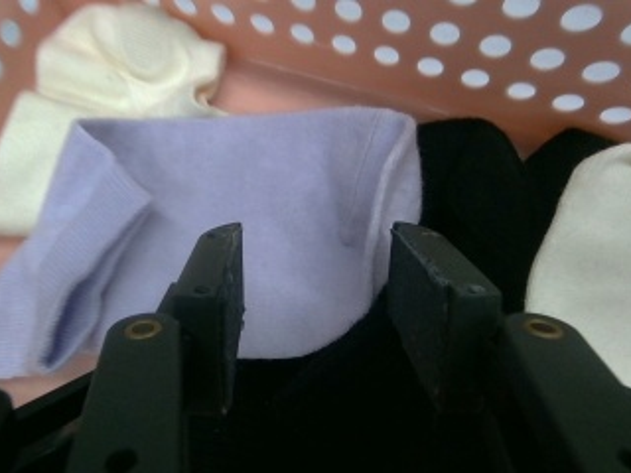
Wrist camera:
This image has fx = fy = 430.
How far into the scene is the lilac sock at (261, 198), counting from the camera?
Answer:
14.1 centimeters
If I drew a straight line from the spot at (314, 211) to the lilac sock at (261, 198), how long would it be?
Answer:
1.8 centimeters
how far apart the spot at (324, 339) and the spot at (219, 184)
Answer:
6.1 centimeters
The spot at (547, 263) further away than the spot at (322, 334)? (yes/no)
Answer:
no
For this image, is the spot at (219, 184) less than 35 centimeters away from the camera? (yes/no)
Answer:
yes
